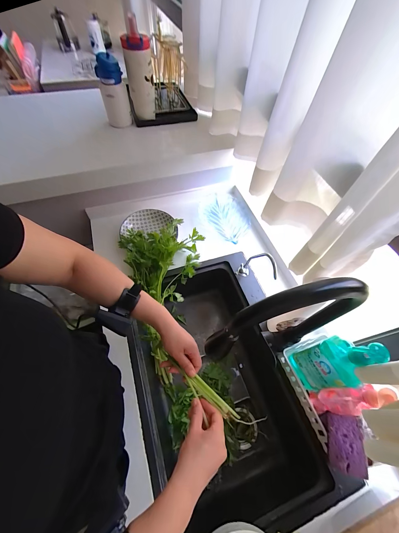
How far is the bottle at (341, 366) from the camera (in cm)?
47.9
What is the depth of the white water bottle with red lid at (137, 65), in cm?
67.2
